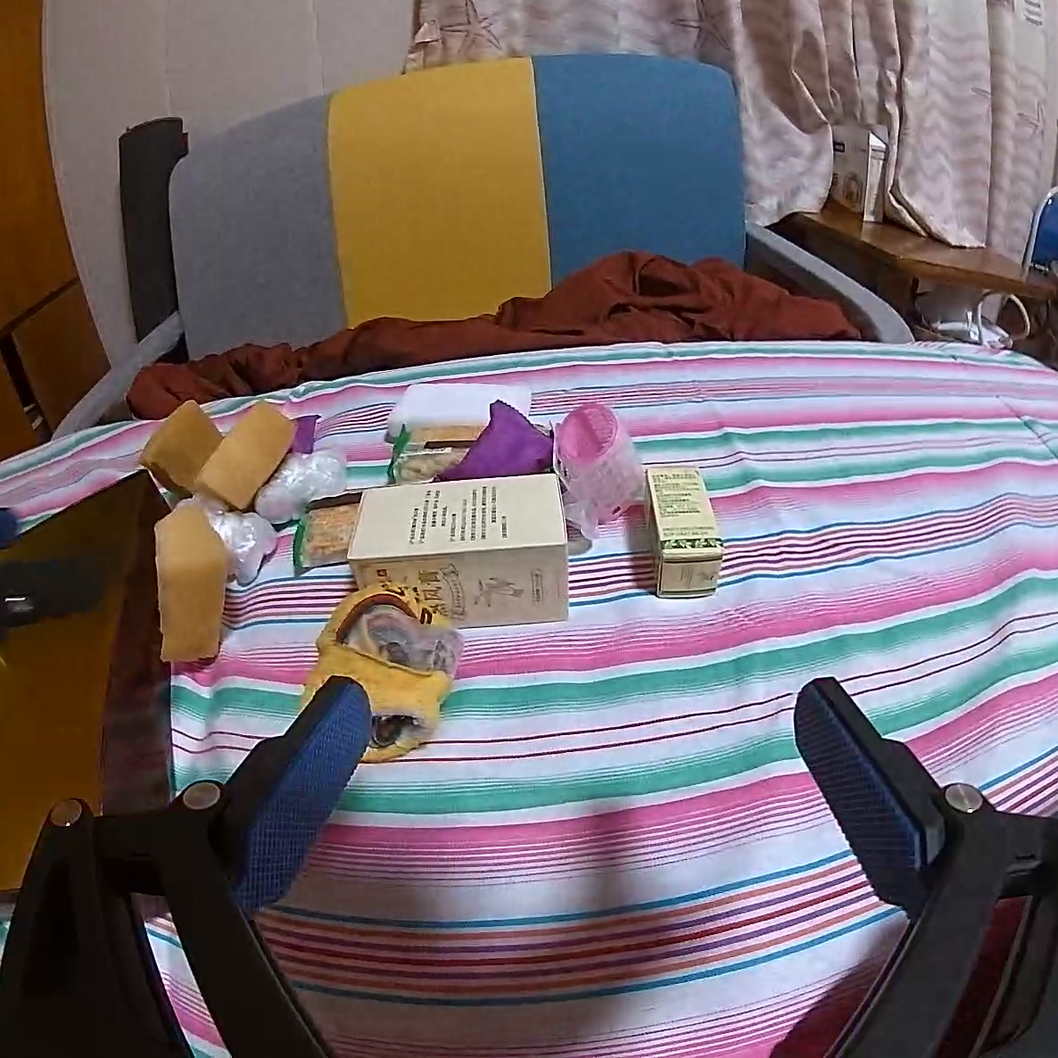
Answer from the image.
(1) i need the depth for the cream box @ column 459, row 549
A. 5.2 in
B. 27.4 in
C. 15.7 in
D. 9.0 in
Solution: D
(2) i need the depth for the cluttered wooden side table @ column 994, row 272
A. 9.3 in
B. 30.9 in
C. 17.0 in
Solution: B
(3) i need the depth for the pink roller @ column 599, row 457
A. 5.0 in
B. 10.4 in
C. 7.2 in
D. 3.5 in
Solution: B
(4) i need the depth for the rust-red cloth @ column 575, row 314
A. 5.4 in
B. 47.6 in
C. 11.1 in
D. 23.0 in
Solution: D
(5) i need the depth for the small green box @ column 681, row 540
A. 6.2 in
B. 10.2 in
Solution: B
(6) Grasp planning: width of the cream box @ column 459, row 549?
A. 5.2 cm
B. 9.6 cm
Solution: B
